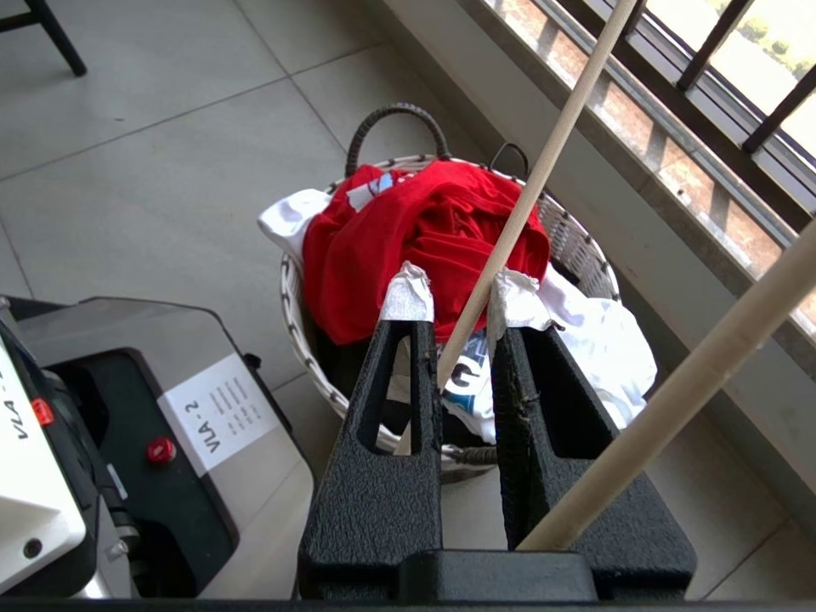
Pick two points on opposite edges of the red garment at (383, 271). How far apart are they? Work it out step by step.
True span ≈ 20.0 cm
Opposite edges: (348, 343), (438, 161)
Span in the image = √((438 - 348)² + (343 - 161)²) = 203 px
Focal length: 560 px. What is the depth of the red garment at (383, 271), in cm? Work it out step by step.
Distance = focal length · true span / span in the image = 560 · 20.0 / 203 = 55.2 cm
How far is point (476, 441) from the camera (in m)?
0.517
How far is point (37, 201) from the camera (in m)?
0.979
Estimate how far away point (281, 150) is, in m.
1.063
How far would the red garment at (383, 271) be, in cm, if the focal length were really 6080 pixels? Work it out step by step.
Distance = focal length · true span / span in the image = 6080 · 20.0 / 203 = 599.0 cm
